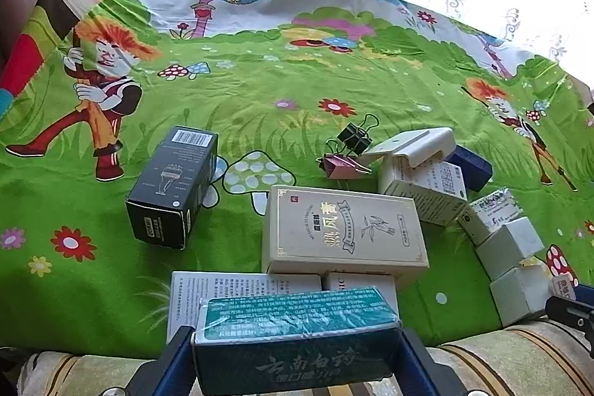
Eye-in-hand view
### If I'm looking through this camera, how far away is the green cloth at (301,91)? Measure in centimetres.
Roughly 34.5 centimetres

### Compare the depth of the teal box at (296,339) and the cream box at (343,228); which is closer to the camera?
The teal box

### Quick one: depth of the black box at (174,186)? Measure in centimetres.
Roughly 19.3 centimetres

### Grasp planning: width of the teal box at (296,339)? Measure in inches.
Roughly 1.4 inches

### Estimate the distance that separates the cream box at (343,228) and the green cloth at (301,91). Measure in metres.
Roughly 0.229 metres

